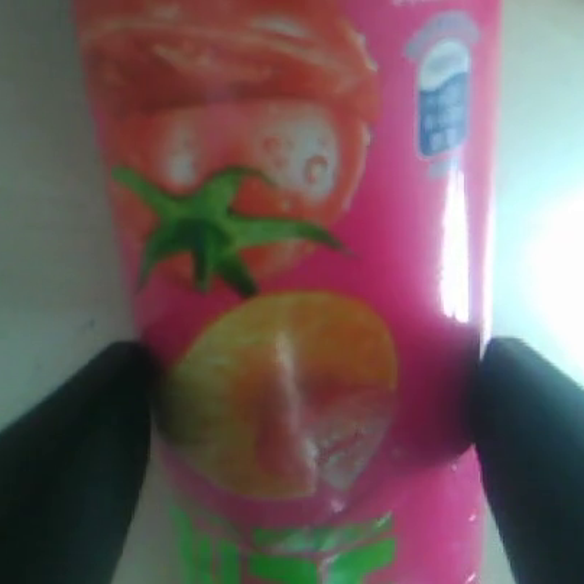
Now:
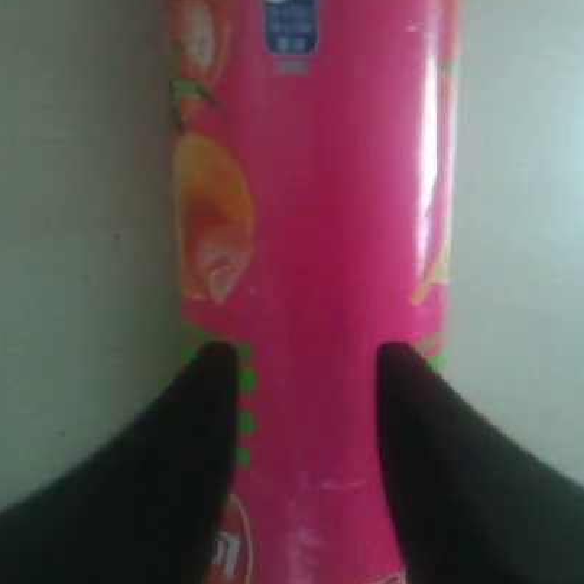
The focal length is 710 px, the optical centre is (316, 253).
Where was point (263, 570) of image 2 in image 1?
out of view
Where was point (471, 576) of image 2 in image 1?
on the gripper
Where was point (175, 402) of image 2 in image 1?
on the gripper
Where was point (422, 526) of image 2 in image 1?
on the gripper
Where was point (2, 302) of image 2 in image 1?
out of view
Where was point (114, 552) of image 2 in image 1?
on the gripper
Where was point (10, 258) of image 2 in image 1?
out of view
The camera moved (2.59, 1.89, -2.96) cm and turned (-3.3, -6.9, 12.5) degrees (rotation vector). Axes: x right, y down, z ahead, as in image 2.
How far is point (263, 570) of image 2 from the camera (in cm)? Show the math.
Same point in image 1: out of view, so can't triangulate
Depth ≈ 14.6 cm
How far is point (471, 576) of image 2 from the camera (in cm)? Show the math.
Same point in image 1: it moves with the camera, so can't triangulate
Depth ≈ 9.1 cm
